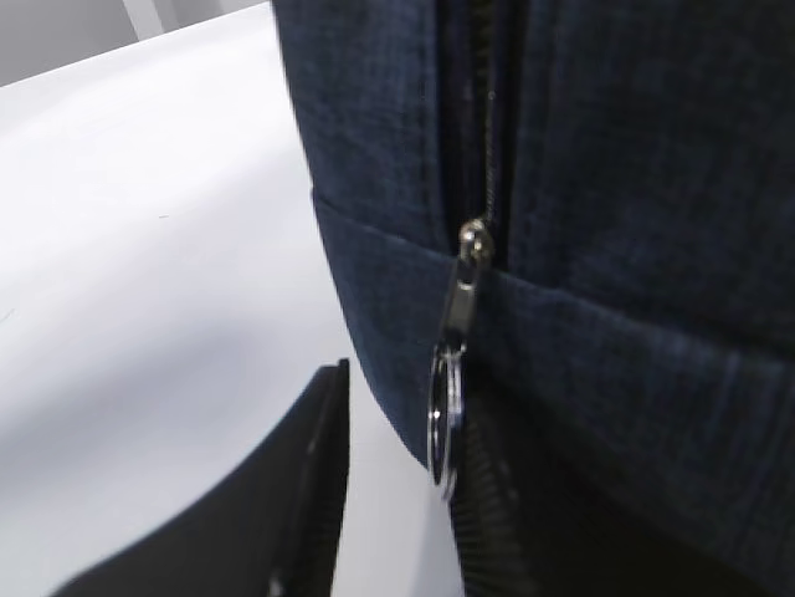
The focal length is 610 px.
horizontal and vertical TCP correction for the zipper slider at pixel [476, 243] - 0.01 m right and 0.04 m up
camera-to-zipper slider at pixel [476, 243] distance - 0.10 m
